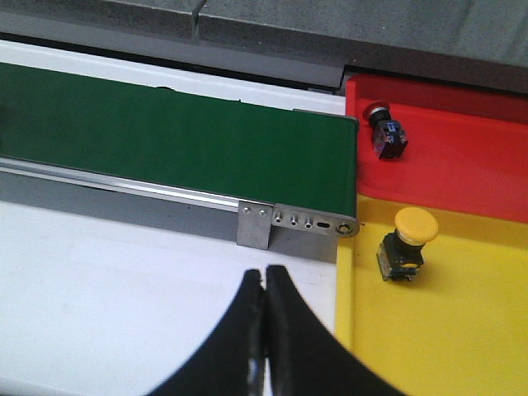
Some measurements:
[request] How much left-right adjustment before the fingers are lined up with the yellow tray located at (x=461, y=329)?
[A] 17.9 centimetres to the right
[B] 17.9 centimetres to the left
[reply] A
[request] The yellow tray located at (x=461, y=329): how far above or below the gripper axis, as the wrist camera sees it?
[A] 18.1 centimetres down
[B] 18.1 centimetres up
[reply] A
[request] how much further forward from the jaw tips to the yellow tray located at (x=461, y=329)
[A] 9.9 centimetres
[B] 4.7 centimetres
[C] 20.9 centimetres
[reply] C
